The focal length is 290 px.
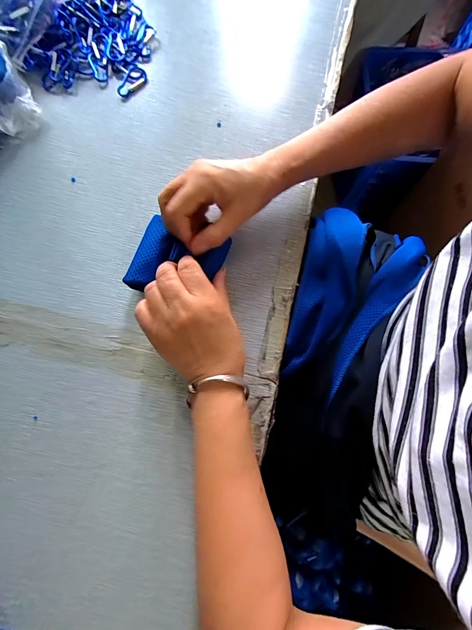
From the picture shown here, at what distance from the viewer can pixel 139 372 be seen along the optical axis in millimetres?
296

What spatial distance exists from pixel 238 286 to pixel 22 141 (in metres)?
0.31

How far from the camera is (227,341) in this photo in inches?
9.79

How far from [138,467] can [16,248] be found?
0.873 feet

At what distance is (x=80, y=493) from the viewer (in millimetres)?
275

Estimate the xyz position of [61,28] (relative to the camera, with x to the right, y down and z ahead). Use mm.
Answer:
(-217, -358, 360)

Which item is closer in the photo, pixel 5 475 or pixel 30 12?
pixel 5 475

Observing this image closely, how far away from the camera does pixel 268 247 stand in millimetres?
321

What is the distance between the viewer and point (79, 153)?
346 millimetres

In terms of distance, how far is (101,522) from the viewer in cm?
27.0

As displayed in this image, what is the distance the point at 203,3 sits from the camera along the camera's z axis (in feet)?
1.30

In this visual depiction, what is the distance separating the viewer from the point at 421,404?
7.64 inches

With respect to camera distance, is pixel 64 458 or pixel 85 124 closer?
pixel 64 458

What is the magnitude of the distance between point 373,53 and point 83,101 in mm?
1101

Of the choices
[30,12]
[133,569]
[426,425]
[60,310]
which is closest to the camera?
[426,425]

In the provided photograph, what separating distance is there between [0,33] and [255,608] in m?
0.62

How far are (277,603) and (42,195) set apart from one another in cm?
43.4

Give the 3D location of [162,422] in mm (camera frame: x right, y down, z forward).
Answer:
(-72, 104, 287)

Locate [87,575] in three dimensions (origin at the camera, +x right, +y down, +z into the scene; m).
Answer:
(-0.131, 0.229, 0.263)

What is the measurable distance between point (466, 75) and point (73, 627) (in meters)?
0.60

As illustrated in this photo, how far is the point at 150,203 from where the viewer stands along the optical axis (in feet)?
1.09

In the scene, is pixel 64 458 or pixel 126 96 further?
pixel 126 96

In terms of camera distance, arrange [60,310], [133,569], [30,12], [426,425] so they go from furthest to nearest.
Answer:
[30,12], [60,310], [133,569], [426,425]
